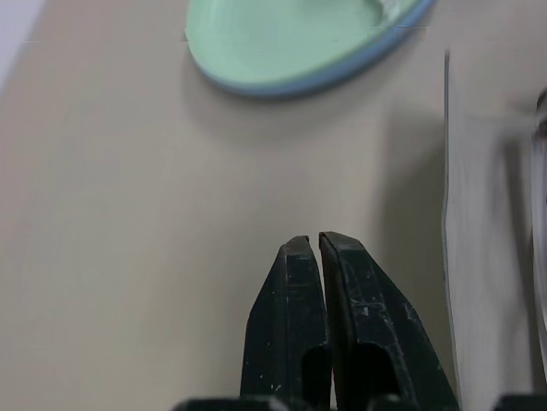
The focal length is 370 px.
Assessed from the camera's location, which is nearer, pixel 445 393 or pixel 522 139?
pixel 445 393

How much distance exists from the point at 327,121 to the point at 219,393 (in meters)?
0.158

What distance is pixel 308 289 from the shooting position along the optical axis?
7.1 centimetres

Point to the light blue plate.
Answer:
(338, 47)

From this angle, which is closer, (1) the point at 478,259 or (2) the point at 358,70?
(1) the point at 478,259

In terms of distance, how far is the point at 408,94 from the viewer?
7.39 inches

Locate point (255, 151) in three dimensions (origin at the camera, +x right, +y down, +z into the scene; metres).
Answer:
(-0.011, -0.032, 0.222)

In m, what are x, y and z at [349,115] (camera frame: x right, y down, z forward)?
(0.042, -0.049, 0.200)

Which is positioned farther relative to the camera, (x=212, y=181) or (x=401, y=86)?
(x=212, y=181)

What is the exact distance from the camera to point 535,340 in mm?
134

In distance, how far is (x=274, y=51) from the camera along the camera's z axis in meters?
0.233

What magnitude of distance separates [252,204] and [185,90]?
0.388 feet

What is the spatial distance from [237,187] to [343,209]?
0.068 metres

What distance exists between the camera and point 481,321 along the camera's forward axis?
14.2cm

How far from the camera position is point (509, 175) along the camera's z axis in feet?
0.503

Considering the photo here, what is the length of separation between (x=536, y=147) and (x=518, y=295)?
0.207ft

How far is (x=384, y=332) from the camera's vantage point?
6.3cm

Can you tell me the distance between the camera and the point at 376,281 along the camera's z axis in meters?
0.073
